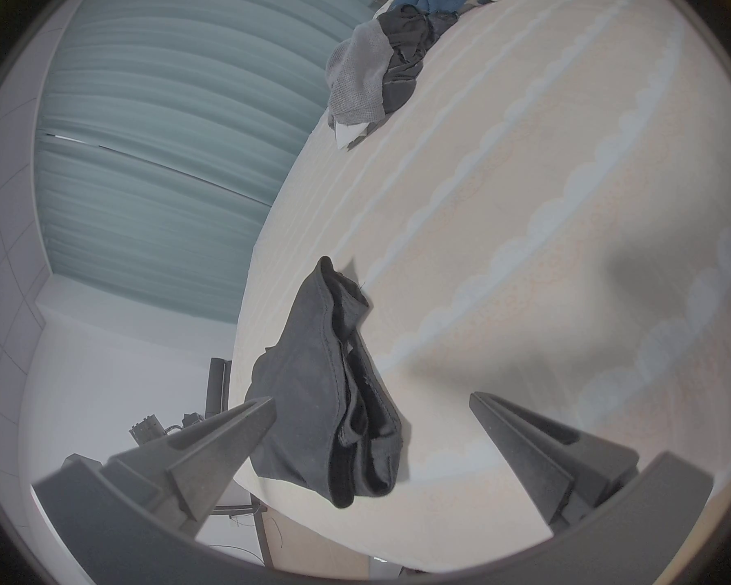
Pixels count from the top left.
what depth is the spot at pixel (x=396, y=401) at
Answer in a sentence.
The spot at pixel (x=396, y=401) is at a depth of 12.7 cm.
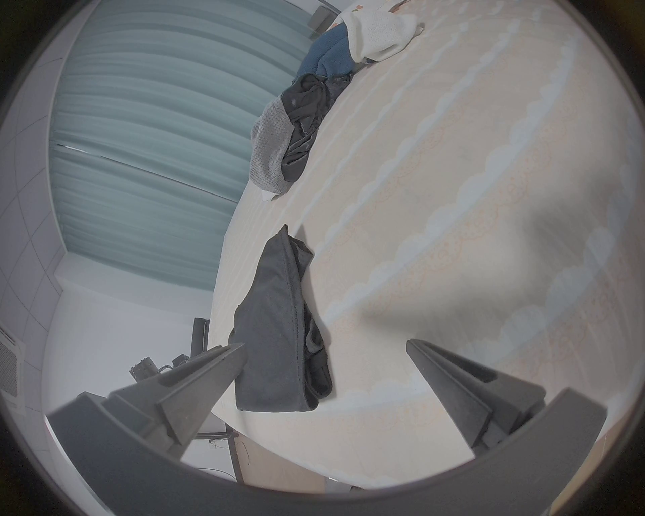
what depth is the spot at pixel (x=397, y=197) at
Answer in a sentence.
The spot at pixel (x=397, y=197) is at a depth of 13.0 cm.
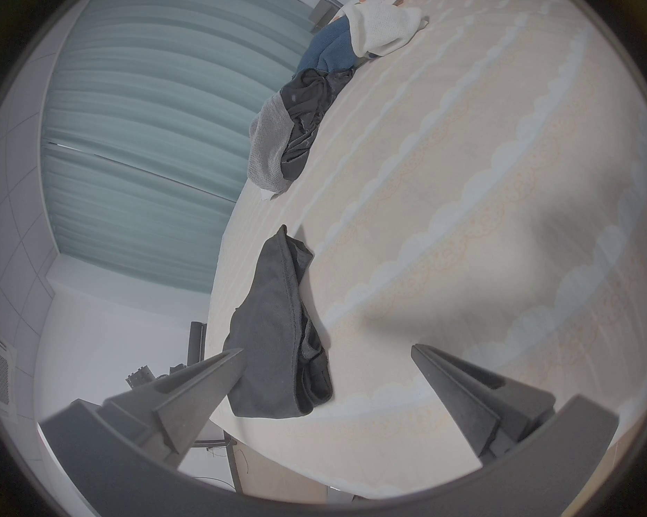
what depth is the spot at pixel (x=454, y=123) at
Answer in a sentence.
The spot at pixel (x=454, y=123) is at a depth of 9.7 cm.
